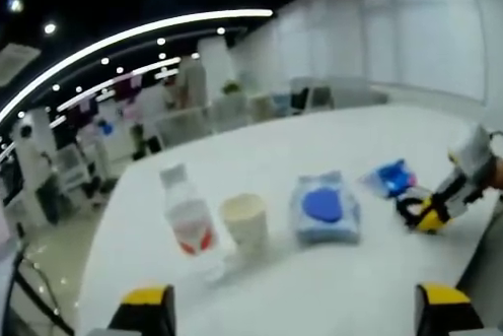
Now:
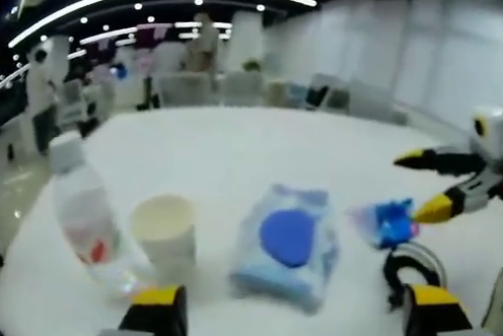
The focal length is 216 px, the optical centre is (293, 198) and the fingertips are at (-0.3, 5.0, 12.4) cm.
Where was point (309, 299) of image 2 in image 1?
[352, 236]
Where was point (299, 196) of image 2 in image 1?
[321, 179]
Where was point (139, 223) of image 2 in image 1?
[229, 211]
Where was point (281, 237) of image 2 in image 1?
[318, 206]
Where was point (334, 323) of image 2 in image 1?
[372, 249]
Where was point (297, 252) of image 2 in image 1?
[333, 212]
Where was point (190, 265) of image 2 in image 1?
[266, 238]
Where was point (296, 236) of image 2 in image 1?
[328, 203]
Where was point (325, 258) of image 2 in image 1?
[352, 211]
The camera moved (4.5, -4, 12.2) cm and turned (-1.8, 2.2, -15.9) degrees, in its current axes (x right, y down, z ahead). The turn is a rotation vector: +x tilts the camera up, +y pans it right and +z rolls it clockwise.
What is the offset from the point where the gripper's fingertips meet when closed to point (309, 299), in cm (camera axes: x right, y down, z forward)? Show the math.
Match in image 1: (352, 236)
Lens distortion: too large to triangulate
Depth by eye: about 22.5 cm
Right of the camera: about 1.7 cm
Down from the camera: about 11.4 cm
From the fingertips = (right, down, depth) - fingertips = (1.7, 11.4, 22.5) - (-0.3, 5.0, 12.4) = (2.0, 6.4, 10.1) cm
Between the fingers? no
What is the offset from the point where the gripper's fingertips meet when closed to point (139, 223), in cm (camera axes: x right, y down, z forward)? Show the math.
Match in image 1: (229, 211)
Lens distortion: too large to triangulate
Depth by eye: about 16.6 cm
Right of the camera: about -14.7 cm
Down from the camera: about 2.4 cm
From the fingertips = (right, down, depth) - fingertips = (-14.7, 2.4, 16.6) - (-0.3, 5.0, 12.4) = (-14.4, -2.6, 4.2) cm
Between the fingers? no
